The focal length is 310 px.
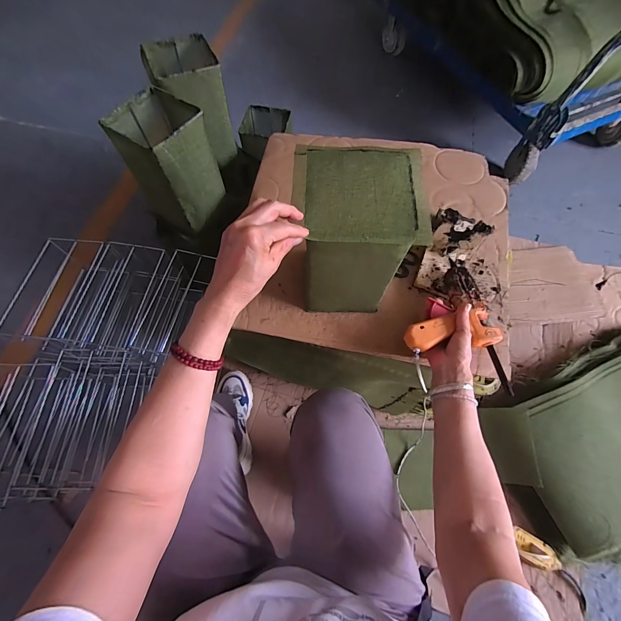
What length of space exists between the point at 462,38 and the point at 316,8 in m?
0.684

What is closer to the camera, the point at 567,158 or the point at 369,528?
the point at 369,528

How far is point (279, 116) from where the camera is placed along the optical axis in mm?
1040

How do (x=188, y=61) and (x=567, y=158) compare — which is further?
(x=567, y=158)

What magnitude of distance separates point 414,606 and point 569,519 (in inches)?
21.28

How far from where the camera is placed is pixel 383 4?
4.604 feet

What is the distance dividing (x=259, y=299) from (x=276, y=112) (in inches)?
29.81

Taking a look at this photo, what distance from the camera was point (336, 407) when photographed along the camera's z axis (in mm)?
411

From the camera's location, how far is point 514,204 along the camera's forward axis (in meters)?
1.180

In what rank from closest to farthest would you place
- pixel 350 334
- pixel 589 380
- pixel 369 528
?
pixel 369 528 < pixel 350 334 < pixel 589 380

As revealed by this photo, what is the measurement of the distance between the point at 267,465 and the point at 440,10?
1674mm

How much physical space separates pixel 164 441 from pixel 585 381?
970 millimetres

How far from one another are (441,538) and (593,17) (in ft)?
4.773

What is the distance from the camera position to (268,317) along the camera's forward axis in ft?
1.988

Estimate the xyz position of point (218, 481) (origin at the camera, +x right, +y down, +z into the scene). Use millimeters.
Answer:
(-116, 217, 397)

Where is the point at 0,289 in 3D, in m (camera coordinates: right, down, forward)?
(-1.028, -0.070, 1.036)

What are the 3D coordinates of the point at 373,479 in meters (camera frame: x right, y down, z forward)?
(0.081, 0.215, 0.397)

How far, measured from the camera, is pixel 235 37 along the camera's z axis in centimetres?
143.7

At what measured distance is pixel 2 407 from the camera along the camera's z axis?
0.650m

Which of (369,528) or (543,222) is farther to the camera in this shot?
(543,222)

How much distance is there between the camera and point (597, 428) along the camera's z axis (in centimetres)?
74.4

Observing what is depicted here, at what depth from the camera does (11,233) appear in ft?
3.445

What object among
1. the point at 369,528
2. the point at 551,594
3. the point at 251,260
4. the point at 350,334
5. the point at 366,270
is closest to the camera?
the point at 251,260
